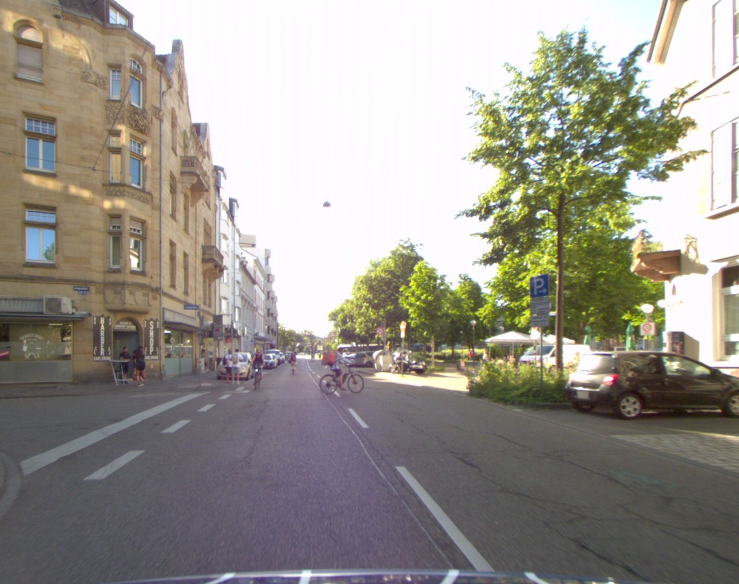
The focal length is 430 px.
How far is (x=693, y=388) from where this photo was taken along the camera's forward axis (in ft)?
32.9

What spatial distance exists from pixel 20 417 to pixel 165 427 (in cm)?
452

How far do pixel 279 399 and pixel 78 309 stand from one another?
10346 mm

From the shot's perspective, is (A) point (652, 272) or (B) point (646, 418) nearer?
(B) point (646, 418)

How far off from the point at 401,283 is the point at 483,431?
87.2 ft

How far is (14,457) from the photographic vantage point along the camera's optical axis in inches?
244

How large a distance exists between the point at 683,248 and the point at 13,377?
83.1 feet

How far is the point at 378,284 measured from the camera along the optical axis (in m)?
39.5

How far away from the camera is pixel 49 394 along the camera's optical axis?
1484cm

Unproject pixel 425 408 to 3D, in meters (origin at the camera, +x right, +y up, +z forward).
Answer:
(1.59, -3.45, 12.81)

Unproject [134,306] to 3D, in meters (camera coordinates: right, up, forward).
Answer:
(-10.82, -0.58, 18.70)

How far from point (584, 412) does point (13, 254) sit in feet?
68.5

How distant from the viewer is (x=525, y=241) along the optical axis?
14832 millimetres

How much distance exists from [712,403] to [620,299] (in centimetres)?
2655

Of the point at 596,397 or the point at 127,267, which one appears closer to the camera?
the point at 596,397

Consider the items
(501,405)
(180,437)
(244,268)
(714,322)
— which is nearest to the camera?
(180,437)

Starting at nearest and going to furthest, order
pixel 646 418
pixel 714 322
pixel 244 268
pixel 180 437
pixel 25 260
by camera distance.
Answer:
pixel 180 437
pixel 646 418
pixel 714 322
pixel 25 260
pixel 244 268

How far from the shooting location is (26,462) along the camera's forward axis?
5841mm

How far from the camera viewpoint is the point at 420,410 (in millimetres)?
12404

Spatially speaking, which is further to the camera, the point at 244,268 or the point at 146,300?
the point at 244,268

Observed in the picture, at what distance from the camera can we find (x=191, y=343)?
89.7 feet

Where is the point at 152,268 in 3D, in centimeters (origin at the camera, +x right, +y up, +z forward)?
(-1083, 121, 2064)

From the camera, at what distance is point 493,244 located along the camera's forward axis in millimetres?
15056
